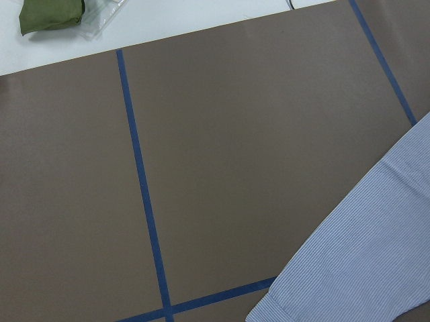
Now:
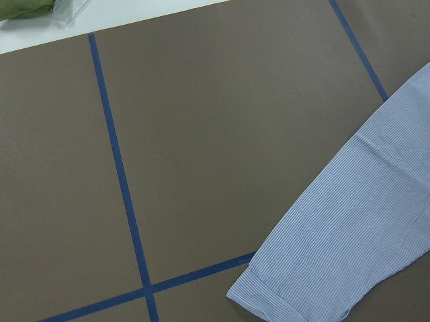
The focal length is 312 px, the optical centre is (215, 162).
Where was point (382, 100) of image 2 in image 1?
[410, 124]
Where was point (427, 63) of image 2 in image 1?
out of view
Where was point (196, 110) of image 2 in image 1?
[220, 129]
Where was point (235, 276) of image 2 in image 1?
[254, 301]
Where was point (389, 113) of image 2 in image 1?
[417, 138]
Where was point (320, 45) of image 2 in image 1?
[347, 65]
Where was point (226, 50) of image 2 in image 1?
[251, 69]
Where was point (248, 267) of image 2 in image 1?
[268, 292]
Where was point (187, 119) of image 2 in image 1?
[211, 139]
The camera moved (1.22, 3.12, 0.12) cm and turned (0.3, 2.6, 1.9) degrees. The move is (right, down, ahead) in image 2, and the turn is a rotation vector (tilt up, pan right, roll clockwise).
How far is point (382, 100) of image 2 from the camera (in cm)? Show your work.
Match in image 1: (410, 124)
Lens distortion: small
Corrected for the turn = (410, 124) rotated by (-0.3, -2.6, -1.9) degrees = (389, 121)
Disparity in y = 121 - 100 = 21 px
Pixels from centre = 121 - 162 = -41 px
Depth = (focal length * move down - pixels from centre * move ahead) / disparity = (312 * 3.12 - (-41) * 0.12) / 21 = (973.44 - (-4.92)) / 21 = 978.36 / 21 = 46.6 cm
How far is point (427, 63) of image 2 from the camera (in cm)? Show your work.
Match in image 1: out of view, so can't triangulate
Estimated depth: about 48.9 cm
